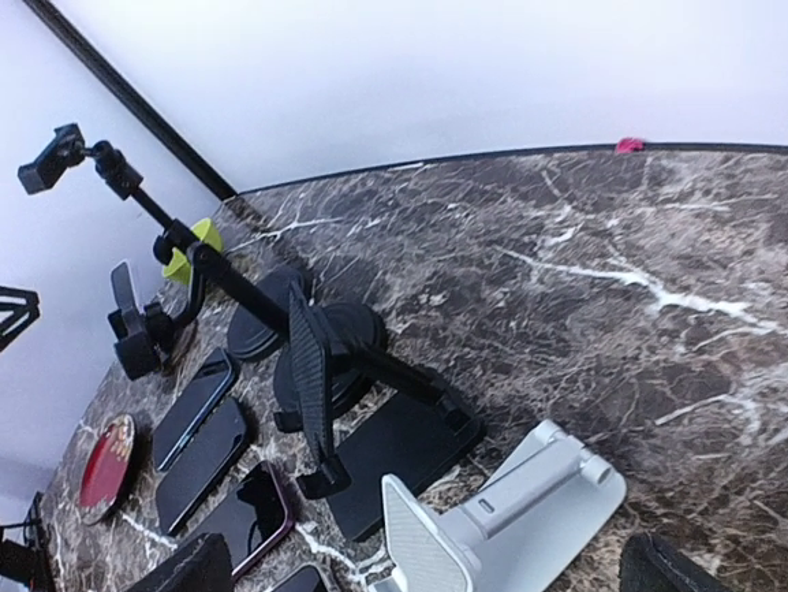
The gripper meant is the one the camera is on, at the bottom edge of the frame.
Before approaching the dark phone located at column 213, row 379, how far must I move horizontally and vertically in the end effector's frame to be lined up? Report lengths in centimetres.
22.3 cm left / 15.7 cm down

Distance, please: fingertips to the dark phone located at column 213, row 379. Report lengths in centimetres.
42.5 cm

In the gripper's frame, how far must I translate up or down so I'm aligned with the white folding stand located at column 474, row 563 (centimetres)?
5.4 cm down

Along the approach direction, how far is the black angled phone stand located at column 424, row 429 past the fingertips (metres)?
0.172 m

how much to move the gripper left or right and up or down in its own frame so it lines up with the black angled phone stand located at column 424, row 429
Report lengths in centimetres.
0.1 cm left / 9.5 cm down

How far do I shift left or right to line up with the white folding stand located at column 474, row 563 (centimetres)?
1.7 cm right

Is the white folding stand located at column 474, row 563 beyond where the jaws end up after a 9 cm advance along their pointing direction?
No

